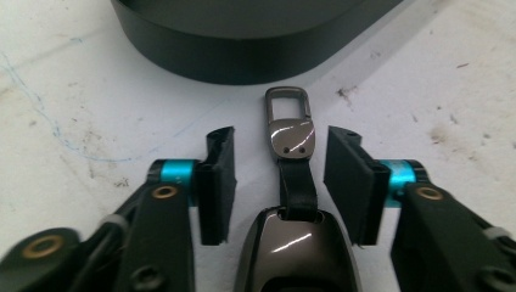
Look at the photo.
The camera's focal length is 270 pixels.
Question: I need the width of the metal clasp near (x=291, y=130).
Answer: Around 2.0 cm, I'd say.

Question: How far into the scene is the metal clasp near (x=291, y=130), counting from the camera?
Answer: Roughly 11.8 cm.

